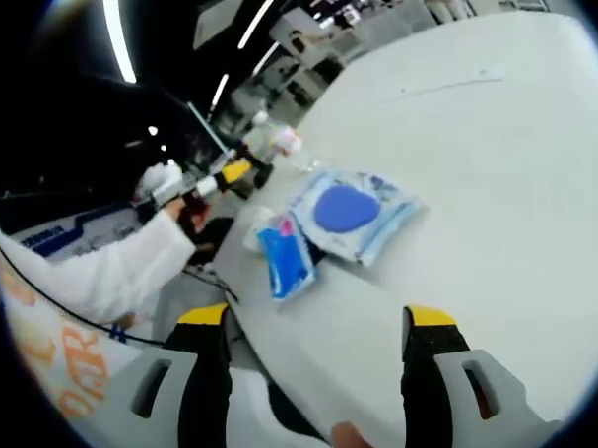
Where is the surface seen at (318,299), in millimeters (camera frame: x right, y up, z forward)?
(25, -99, 260)

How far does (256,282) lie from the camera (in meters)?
0.399

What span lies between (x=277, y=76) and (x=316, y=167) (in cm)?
430.9

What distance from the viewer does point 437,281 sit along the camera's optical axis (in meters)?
0.158

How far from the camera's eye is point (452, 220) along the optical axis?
0.564 ft

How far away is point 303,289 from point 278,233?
0.328 ft

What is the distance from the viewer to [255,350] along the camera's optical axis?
29.6cm

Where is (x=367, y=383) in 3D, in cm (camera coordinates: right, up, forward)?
(6.3, -15.7, 15.1)

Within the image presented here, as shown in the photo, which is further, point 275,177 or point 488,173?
point 275,177

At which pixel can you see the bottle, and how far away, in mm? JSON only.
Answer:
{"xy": [281, 143], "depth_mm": 416}

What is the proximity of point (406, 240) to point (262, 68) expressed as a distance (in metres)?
4.657

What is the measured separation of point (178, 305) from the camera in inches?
17.09

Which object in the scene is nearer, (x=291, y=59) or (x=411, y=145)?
(x=411, y=145)

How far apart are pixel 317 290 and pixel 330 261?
44mm

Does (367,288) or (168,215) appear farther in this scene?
(168,215)

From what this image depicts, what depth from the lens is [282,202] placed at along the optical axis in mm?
502

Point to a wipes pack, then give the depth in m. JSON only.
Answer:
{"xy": [354, 213], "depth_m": 0.264}

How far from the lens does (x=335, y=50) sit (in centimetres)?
208.0

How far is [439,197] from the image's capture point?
196 millimetres

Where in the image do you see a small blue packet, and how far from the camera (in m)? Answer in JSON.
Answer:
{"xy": [284, 260], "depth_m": 0.298}
